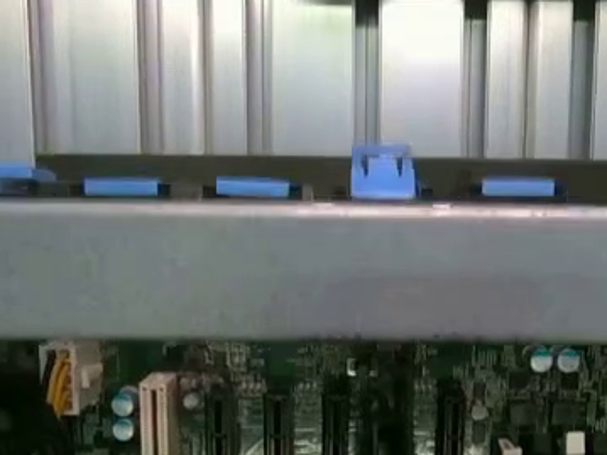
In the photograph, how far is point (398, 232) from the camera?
8.1 cm

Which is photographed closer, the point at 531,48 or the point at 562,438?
the point at 562,438

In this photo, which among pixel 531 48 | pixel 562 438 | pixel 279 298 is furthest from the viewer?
pixel 531 48

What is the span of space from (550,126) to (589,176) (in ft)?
0.089

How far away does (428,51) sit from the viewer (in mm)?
245

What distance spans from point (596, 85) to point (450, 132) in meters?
0.056

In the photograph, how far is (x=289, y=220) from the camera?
0.082 meters

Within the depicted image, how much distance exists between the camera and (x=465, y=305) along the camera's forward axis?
0.262 ft

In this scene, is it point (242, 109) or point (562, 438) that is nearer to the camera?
point (562, 438)

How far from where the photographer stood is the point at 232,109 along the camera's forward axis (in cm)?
25.1

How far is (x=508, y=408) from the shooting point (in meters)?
0.226

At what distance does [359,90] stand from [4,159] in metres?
0.132

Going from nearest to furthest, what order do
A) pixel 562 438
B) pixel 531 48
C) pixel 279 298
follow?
pixel 279 298
pixel 562 438
pixel 531 48

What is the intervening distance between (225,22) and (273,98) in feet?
0.104

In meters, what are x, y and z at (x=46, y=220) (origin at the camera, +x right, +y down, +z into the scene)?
(-0.031, -0.001, 0.085)

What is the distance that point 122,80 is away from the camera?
0.254 meters

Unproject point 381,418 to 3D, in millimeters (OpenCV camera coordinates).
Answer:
(28, 68, 230)

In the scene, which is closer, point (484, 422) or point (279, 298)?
point (279, 298)

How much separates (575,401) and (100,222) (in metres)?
0.194

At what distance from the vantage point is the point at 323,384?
23.3 centimetres

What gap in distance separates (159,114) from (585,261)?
0.200m

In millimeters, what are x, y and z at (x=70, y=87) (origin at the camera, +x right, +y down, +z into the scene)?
(-83, -50, 255)

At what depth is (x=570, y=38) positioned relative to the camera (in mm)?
240
